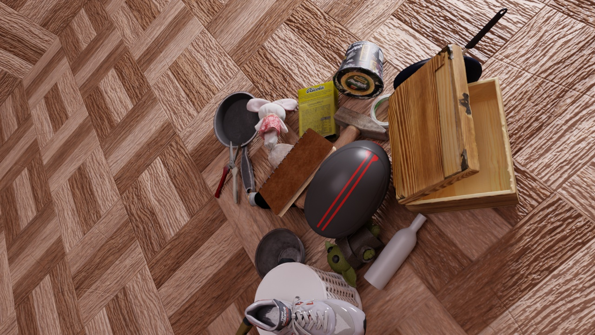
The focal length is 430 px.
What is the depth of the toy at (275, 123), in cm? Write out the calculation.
Edge pixels: (270, 101), (270, 150)
Real span ≈ 14.5 cm
Span in pixels = 150 − 101 = 49 px
Depth = focal length × real span ÷ span in pixels = 430 × 14.5 ÷ 49 = 127.2 cm
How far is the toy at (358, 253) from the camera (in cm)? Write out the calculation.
Edge pixels: (371, 220), (335, 272)
Real span ≈ 15.2 cm
Span in pixels = √((371 − 335)² + (272 − 220)²) = 63 px
Depth = focal length × real span ÷ span in pixels = 430 × 15.2 ÷ 63 = 103.7 cm
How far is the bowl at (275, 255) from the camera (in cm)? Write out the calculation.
Edge pixels: (254, 263), (303, 246)
Real span ≈ 13.8 cm
Span in pixels = √((303 − 254)² + (263 − 246)²) = 52 px
Depth = focal length × real span ÷ span in pixels = 430 × 13.8 ÷ 52 = 114.1 cm
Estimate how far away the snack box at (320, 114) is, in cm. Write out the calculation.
Edge pixels: (330, 80), (330, 140)
Real span ≈ 17.5 cm
Span in pixels = 140 − 80 = 60 px
Depth = focal length × real span ÷ span in pixels = 430 × 17.5 ÷ 60 = 125.4 cm
